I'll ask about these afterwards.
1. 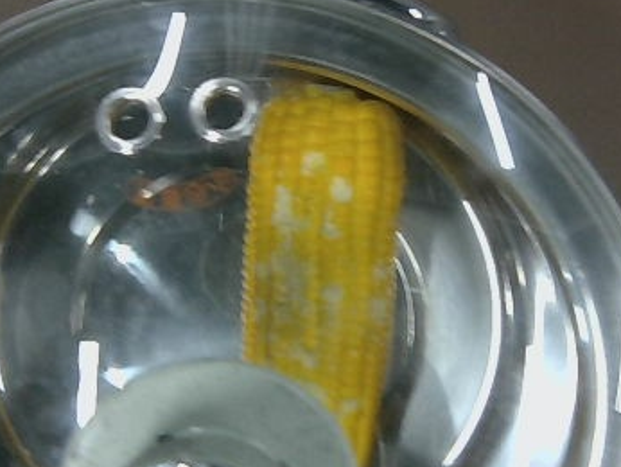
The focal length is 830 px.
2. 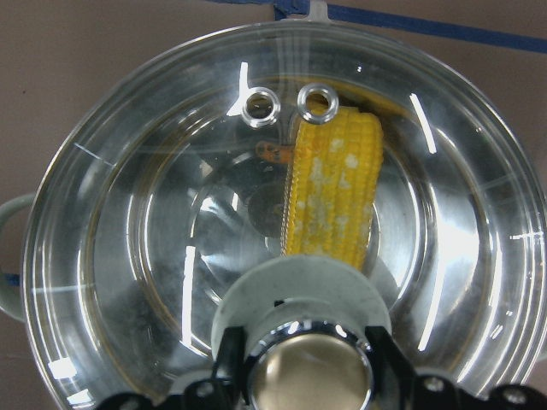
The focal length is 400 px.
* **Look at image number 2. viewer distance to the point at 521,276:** 196 mm
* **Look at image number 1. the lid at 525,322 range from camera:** 285 mm
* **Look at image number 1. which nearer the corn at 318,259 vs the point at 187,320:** the corn at 318,259
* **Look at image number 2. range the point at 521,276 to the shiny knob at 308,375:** 131 mm
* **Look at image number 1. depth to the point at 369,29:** 211 mm
